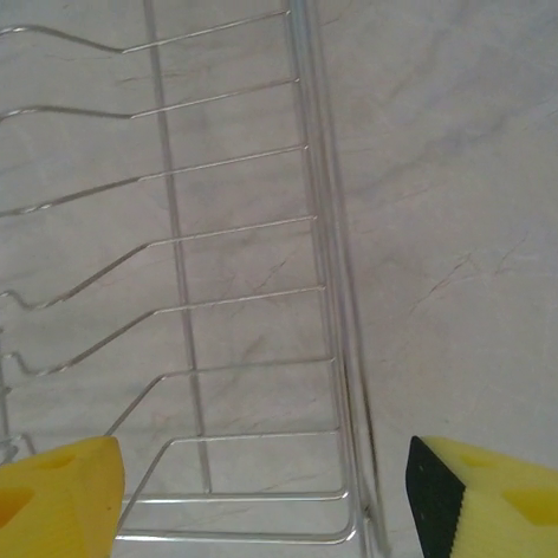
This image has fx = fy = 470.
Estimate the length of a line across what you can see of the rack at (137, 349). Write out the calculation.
Actual size ≈ 26.5 cm
Edges: (137, 44), (137, 542)
Size in pixels = 542 − 44 = 498 px
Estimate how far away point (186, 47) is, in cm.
23.8
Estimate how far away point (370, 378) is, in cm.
21.5
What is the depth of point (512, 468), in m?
0.074
